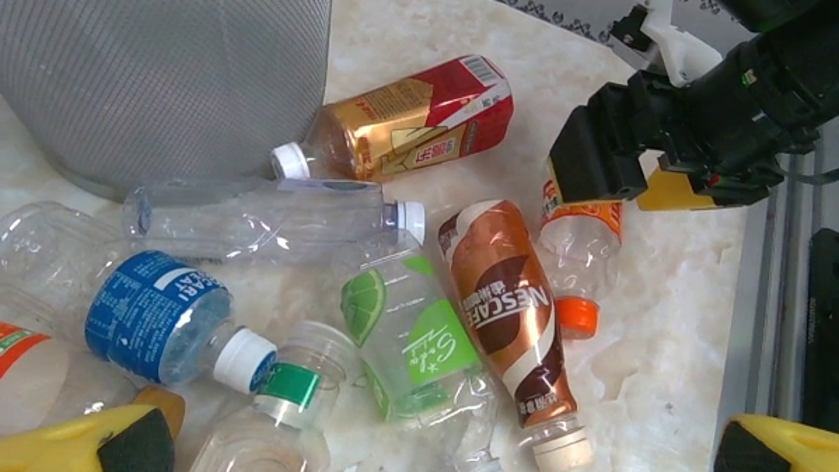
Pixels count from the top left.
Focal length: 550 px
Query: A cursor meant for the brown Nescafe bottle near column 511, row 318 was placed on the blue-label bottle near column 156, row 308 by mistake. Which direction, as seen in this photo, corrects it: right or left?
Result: right
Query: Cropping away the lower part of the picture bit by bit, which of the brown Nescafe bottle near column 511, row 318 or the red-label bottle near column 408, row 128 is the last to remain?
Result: the red-label bottle
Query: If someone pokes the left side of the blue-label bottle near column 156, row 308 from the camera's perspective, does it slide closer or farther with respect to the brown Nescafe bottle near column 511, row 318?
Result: closer
